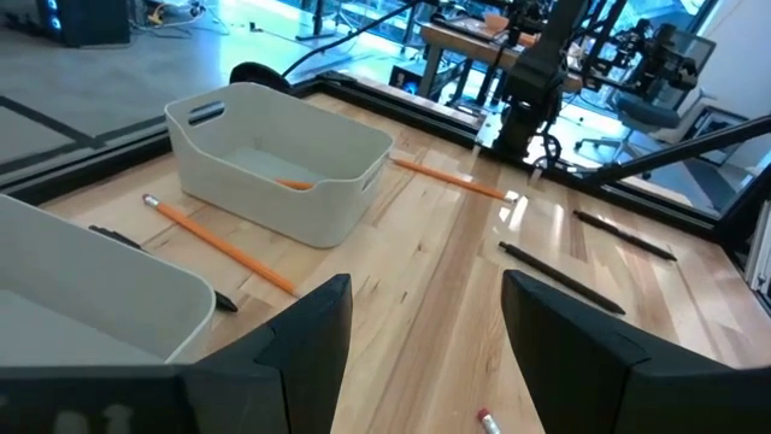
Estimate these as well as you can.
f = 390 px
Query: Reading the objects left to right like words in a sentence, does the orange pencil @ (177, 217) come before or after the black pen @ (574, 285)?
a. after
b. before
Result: b.
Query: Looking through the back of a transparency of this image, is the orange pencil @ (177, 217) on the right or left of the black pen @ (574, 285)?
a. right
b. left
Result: a.
